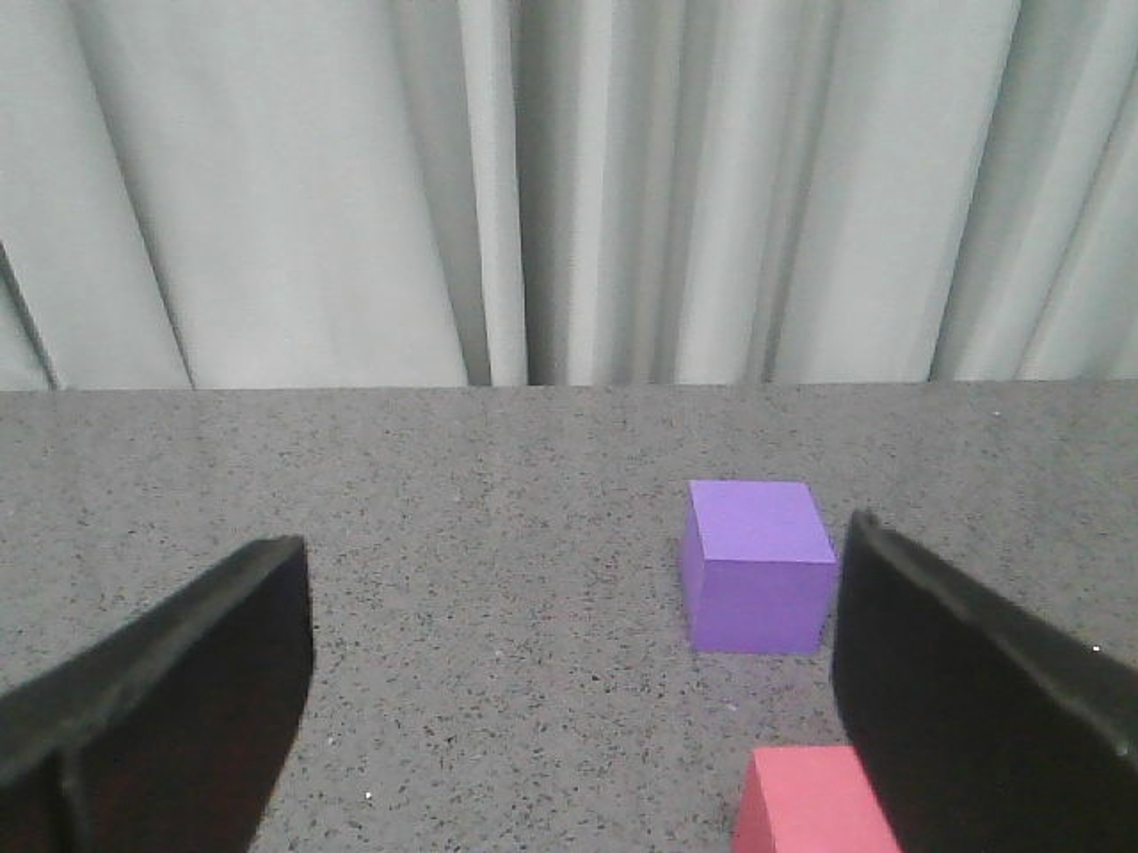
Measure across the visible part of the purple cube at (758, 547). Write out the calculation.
Actual size ≈ 8.2 cm
Opposite edges: (756, 651), (760, 482)
Size in the image = √((760 − 756)² + (651 − 482)²) = 169 px
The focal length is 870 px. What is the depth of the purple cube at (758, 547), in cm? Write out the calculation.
Distance = focal length × actual size / size in the image = 870 × 8.2 / 169 = 42.2 cm
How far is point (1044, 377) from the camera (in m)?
0.672
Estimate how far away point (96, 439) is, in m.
0.573
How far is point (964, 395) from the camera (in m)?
0.646
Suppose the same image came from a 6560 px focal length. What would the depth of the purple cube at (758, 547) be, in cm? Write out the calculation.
Distance = focal length × actual size / size in the image = 6560 × 8.2 / 169 = 318.3 cm
